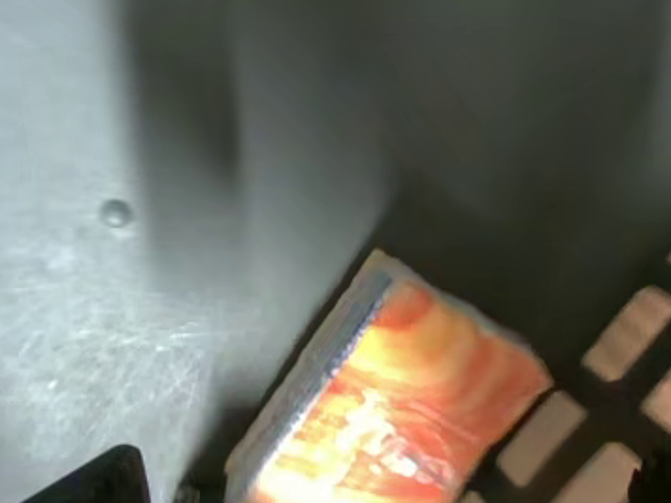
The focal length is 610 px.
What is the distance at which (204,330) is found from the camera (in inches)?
6.17

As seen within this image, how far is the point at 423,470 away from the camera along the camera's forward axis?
140 millimetres

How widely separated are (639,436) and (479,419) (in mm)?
38

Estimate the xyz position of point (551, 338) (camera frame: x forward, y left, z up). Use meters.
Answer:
(0.168, -0.061, -0.025)

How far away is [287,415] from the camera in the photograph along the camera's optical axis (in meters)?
0.144

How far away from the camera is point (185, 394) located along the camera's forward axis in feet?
0.529

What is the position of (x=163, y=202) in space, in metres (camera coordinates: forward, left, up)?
(0.146, 0.040, 0.011)

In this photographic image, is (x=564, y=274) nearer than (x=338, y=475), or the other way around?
(x=338, y=475)

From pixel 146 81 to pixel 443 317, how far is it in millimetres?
84

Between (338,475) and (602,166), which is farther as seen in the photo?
(602,166)

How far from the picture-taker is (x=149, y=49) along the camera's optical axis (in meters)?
0.136

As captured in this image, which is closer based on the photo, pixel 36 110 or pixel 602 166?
pixel 36 110

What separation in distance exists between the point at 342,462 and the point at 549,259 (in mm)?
79

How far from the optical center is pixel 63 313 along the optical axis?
0.150m

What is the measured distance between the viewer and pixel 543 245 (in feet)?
0.540

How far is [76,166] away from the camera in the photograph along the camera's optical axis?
140 mm

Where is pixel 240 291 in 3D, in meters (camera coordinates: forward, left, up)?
(0.155, 0.023, -0.010)

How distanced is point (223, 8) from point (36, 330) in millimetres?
86

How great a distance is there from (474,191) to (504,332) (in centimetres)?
3.7

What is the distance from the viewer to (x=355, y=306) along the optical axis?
145 mm

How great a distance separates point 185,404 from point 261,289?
0.037 m
